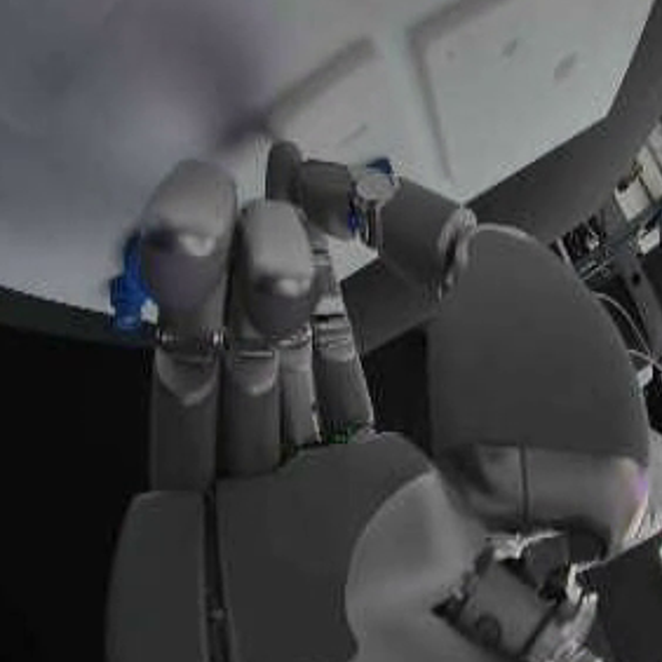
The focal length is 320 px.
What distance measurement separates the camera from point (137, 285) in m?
0.15

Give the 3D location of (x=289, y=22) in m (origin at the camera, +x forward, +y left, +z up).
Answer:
(0.078, 0.015, 0.076)

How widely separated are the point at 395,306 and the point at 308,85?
0.34 m

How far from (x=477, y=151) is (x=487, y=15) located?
0.09 metres

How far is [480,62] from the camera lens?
3.93 inches

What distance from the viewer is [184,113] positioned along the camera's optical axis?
9.4cm

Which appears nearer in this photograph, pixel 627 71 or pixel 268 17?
pixel 268 17

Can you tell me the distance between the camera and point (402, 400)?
6.628 feet

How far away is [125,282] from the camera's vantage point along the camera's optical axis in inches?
6.16

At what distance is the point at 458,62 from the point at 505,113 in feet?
0.19

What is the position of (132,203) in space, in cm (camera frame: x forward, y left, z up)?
(12.0, 8.9, 4.1)

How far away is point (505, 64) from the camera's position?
0.337 ft

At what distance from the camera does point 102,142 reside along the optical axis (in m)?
0.09

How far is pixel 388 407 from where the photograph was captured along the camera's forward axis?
1.77 meters

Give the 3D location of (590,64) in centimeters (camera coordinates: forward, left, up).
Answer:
(11.0, -14.7, 11.7)

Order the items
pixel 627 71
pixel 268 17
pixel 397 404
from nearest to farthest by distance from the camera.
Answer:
pixel 268 17 → pixel 627 71 → pixel 397 404

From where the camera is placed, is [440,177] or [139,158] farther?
[440,177]

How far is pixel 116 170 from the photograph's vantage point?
4.02 inches

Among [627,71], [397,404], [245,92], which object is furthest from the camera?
[397,404]

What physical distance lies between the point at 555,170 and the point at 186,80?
0.31 m

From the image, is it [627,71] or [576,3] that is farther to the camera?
[627,71]

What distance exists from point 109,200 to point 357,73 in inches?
4.41

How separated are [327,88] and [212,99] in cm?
4.1
